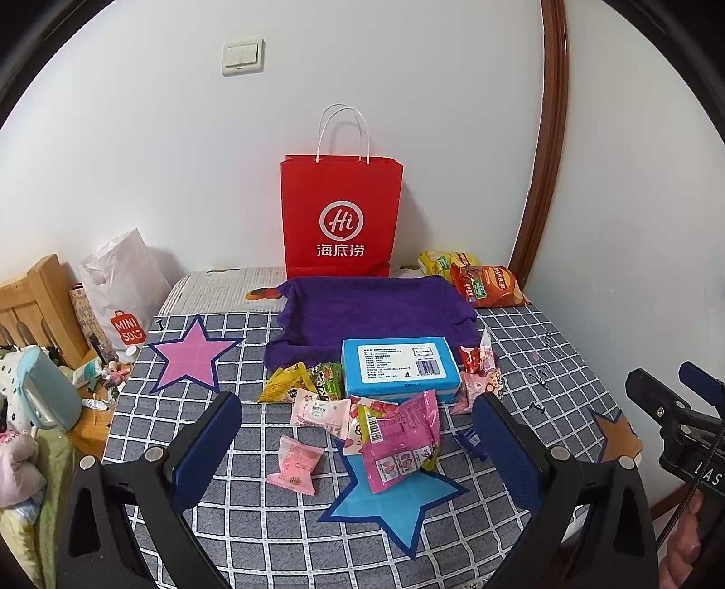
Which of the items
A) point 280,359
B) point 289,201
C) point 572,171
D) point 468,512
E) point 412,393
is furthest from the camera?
point 572,171

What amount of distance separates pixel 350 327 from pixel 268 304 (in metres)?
0.18

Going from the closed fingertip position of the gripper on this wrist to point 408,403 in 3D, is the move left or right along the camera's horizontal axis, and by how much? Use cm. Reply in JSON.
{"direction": "right", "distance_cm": 6.2}

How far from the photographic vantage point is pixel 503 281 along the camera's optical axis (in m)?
0.59

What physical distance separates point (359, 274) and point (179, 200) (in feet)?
1.52

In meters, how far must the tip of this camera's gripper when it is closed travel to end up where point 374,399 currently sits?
0.22

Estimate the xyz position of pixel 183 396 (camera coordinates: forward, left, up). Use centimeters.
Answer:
(34.3, 25.8, -12.2)

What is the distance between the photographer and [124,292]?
45.3 centimetres

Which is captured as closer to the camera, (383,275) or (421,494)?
(421,494)

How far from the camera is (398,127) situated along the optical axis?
0.52 meters

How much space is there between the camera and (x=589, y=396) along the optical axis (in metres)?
0.38

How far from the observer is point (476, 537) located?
0.22m

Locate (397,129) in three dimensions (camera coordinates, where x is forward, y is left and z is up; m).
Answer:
(0.520, -0.089, 0.415)

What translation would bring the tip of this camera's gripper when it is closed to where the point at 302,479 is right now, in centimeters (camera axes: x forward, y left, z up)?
(12.7, 5.9, -14.2)

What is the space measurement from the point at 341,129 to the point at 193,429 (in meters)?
0.61

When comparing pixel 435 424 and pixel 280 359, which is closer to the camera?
pixel 435 424

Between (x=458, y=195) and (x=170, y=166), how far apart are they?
0.71 meters

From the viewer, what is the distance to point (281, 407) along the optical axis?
35.8 cm

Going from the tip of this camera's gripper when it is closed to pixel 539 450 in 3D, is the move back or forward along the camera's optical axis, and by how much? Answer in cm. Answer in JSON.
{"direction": "back", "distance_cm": 6.6}

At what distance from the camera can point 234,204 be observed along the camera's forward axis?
0.56 meters

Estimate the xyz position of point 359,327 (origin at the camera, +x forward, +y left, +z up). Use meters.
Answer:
(0.500, -0.003, -0.023)

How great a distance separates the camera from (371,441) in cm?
29.1

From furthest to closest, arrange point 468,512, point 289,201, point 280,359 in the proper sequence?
point 289,201, point 280,359, point 468,512

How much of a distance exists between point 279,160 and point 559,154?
0.75 meters

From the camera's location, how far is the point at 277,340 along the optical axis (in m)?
0.41

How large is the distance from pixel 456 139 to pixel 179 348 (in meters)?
0.75

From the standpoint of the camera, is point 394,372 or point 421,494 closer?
point 421,494
